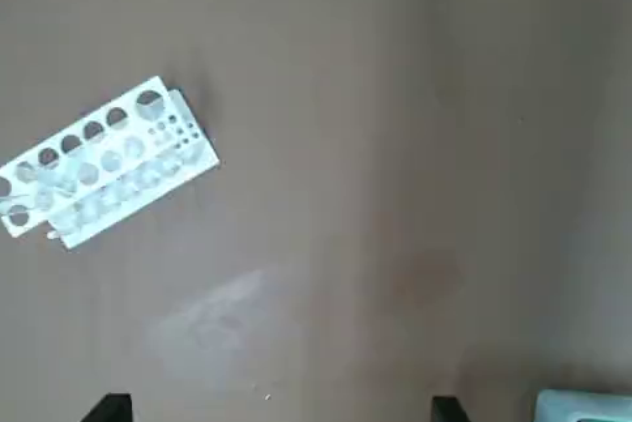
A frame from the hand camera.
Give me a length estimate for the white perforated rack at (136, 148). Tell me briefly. Tip to tip, the white perforated rack at (136, 148) measures about 23.8 centimetres.
